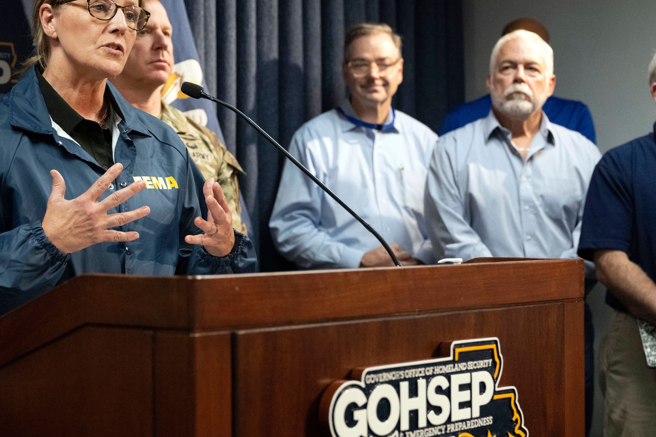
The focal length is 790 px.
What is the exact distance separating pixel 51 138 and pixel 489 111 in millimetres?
2367

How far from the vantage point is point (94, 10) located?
5.41 ft

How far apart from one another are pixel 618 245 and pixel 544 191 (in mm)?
387

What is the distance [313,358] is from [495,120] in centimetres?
210

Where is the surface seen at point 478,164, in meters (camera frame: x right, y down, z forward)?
(0.53, -0.19, 2.81)

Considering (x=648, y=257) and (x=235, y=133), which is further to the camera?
(x=235, y=133)

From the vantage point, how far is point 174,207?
1.64 m

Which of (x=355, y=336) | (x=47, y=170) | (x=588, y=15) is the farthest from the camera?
(x=588, y=15)

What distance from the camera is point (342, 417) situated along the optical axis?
37.1 inches

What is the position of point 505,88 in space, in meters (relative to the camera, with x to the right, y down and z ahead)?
(0.64, -0.47, 2.87)

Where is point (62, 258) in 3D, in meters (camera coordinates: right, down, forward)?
(-0.43, 0.06, 1.29)

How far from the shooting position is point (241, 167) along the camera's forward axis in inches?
120

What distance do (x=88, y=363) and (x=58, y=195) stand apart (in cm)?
40

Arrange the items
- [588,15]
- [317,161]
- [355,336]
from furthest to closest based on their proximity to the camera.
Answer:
[588,15], [317,161], [355,336]

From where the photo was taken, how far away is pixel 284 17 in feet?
11.1

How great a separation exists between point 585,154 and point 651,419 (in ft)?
3.14

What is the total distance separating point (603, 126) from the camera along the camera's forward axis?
3623 mm

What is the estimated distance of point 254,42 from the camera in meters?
3.24

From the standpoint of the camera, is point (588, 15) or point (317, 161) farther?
point (588, 15)

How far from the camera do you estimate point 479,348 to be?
1.10 m

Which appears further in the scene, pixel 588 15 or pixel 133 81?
pixel 588 15

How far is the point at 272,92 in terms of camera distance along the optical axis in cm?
329

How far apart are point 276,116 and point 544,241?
1.23 meters
